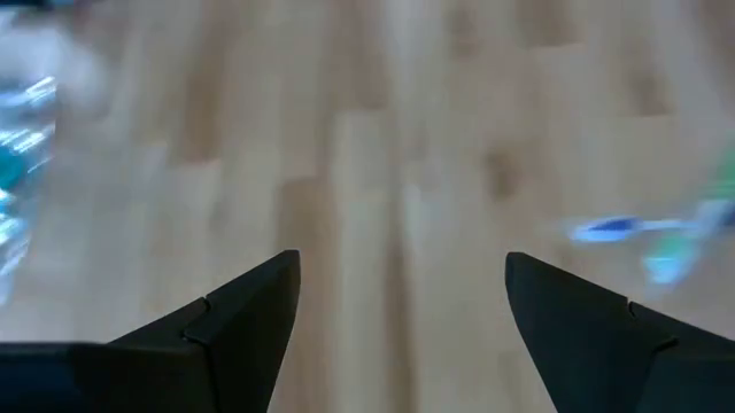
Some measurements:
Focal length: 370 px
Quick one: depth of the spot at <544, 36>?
0.269 m.
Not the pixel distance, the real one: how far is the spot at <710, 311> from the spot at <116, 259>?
0.362 m.
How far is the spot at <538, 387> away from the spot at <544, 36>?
0.236 m.
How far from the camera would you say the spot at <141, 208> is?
0.258 m.
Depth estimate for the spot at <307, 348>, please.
0.219 m.
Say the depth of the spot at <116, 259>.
0.248 m.
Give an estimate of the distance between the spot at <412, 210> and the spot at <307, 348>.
0.106 m.
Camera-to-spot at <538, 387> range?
0.201 m.
